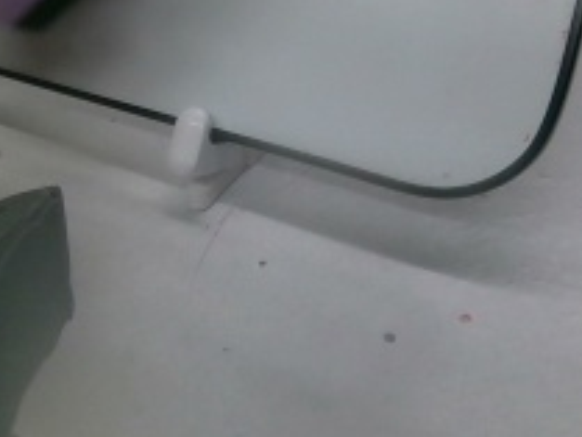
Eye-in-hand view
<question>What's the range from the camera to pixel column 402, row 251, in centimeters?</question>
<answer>19.2 centimeters.</answer>
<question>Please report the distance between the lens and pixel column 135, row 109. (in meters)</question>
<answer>0.213 meters or so.</answer>
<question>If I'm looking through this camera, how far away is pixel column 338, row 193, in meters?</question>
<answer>Approximately 0.212 meters.</answer>
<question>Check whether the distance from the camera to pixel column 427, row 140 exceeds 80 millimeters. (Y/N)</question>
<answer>Y.</answer>
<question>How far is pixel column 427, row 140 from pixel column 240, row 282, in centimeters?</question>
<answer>About 7.1 centimeters.</answer>
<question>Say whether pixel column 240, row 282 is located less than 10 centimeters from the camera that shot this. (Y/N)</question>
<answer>N.</answer>
